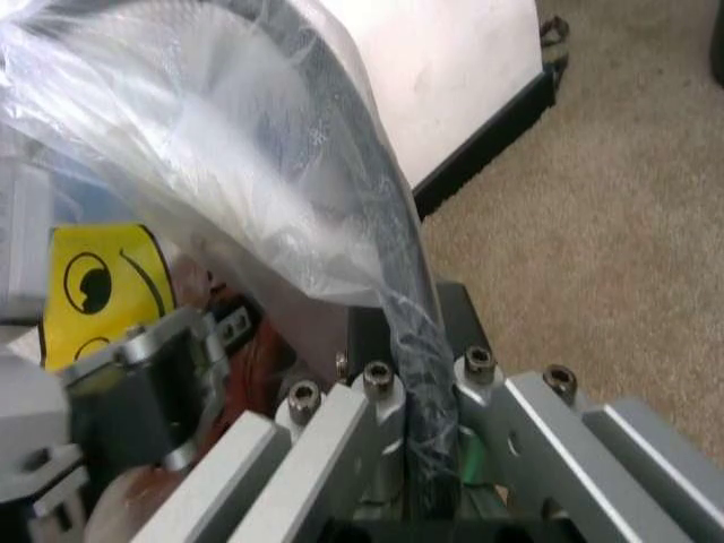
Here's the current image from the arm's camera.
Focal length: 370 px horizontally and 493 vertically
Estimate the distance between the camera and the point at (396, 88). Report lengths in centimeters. 46.7 centimeters
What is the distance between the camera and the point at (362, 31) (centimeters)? 42.2 centimeters
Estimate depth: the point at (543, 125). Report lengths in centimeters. 55.2 centimeters
